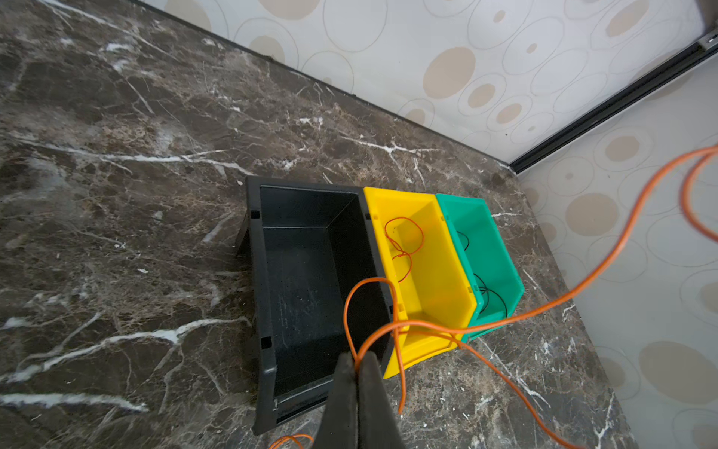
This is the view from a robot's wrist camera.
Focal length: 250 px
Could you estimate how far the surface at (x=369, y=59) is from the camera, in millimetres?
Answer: Depth: 466 mm.
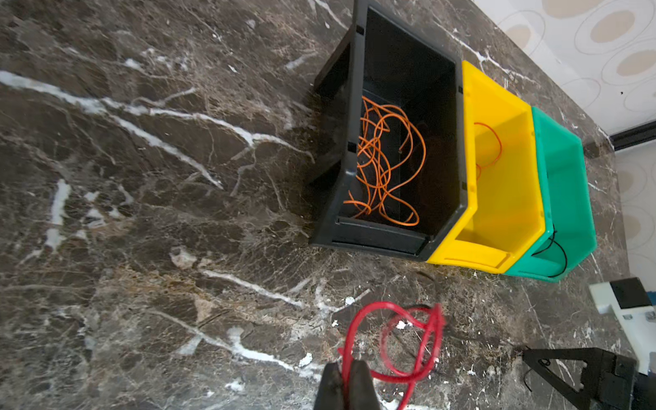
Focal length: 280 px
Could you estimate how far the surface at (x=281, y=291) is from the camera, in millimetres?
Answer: Depth: 227 mm.
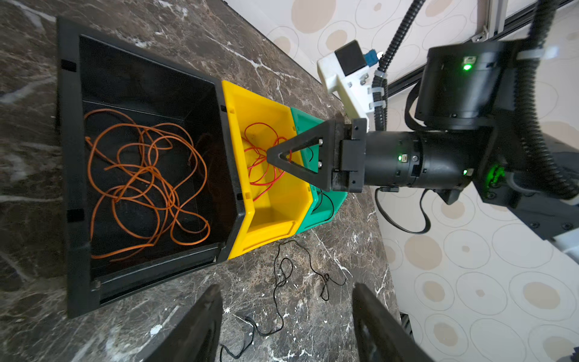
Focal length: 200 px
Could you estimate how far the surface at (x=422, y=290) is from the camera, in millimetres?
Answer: Depth: 658 mm.
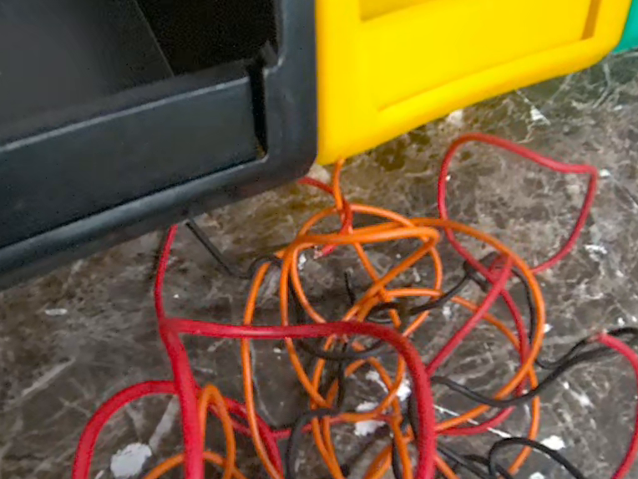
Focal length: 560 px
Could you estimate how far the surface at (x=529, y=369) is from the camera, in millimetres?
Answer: Depth: 174 mm.
